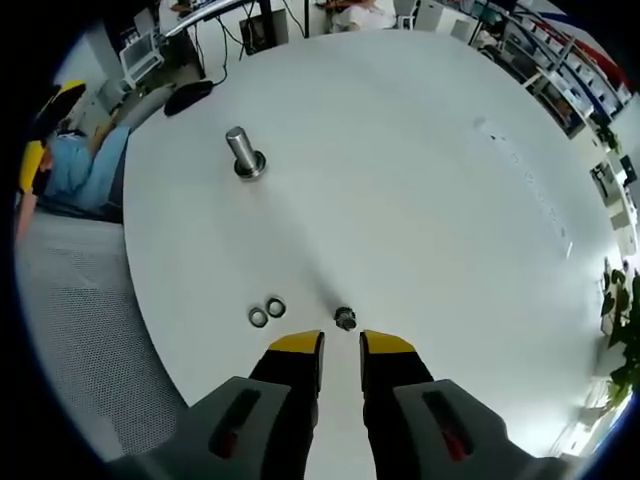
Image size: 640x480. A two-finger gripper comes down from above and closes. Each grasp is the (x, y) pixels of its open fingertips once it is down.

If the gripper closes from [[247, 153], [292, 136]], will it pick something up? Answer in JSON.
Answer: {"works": false, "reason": "finger_hits_object"}

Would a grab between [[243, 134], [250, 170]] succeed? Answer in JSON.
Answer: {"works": true}

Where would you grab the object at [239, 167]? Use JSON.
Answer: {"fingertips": [[224, 168], [263, 137]]}

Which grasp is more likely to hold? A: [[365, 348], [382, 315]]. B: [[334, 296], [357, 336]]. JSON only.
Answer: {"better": "B", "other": "misses"}

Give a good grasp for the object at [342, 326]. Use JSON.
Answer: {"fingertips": [[326, 329], [362, 304]]}

